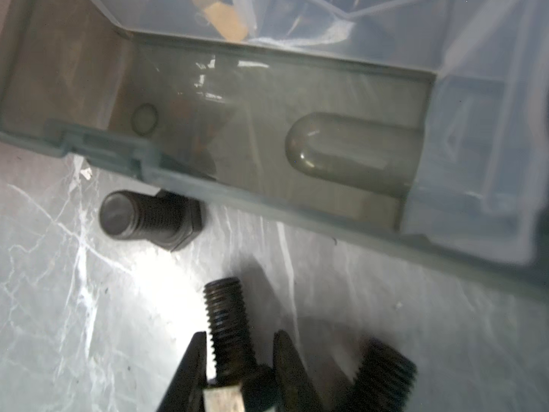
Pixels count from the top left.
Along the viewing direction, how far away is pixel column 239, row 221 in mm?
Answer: 111
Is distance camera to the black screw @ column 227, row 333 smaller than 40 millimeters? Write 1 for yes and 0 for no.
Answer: 0
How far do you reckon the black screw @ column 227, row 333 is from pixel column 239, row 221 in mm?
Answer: 42
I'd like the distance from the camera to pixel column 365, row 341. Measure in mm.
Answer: 101
